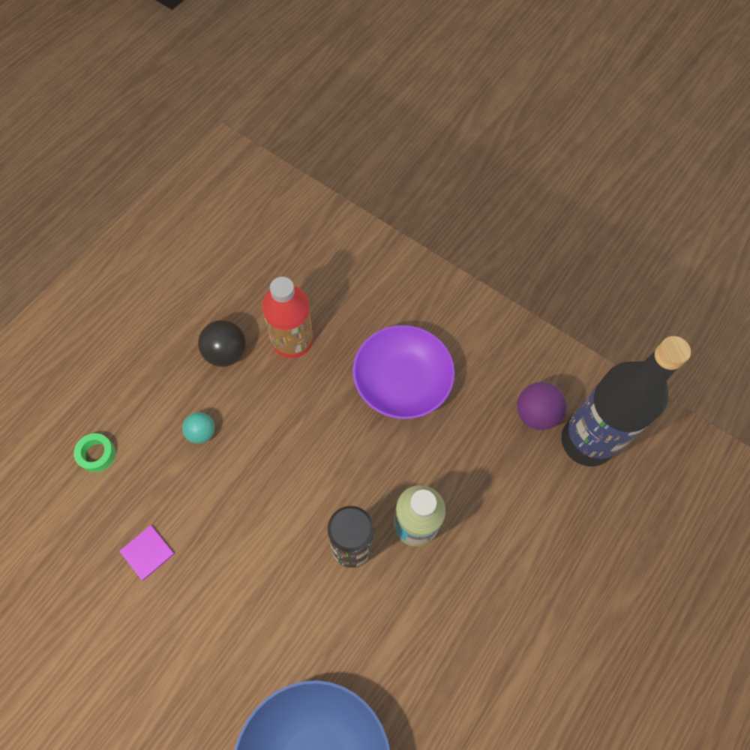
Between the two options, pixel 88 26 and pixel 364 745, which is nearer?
pixel 364 745

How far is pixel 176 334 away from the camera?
105.0 centimetres

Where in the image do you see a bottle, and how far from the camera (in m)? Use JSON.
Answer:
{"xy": [288, 319], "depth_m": 0.936}

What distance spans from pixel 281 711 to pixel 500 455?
0.429 m

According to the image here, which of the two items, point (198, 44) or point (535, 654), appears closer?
point (535, 654)

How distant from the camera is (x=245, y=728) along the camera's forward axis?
0.801m

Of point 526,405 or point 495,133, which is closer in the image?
point 526,405

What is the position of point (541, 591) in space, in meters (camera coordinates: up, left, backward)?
(-0.279, -0.214, -0.917)

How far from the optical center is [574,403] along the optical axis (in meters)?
1.019

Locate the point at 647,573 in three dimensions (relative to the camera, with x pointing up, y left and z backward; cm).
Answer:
(-25.9, -35.6, -92.8)

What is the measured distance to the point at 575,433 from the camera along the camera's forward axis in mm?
935

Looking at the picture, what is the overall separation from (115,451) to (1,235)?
1271 mm

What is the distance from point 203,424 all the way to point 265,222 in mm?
360

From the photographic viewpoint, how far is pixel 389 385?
1.020m

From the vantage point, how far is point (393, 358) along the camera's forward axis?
1.037 metres

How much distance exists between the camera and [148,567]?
913 millimetres

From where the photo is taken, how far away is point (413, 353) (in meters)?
1.038

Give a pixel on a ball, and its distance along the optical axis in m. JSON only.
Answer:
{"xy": [222, 343], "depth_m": 0.976}

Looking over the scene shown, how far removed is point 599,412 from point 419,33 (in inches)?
71.73
